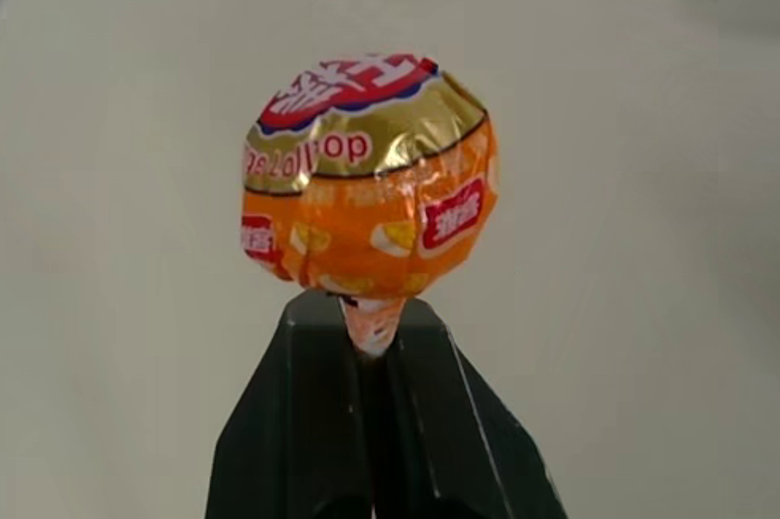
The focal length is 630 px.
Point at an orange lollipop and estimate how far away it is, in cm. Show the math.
Position in the image: (367, 178)
Opposite edges: (243, 176), (494, 176)
Size in the image = 494 - 243 = 251 px
Real size ~ 2.8 cm
Distance = focal length * real size / size in the image = 630 * 2.8 / 251 = 7.0 cm
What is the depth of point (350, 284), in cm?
6.8
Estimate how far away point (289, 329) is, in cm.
7.5
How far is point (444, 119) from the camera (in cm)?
6.8
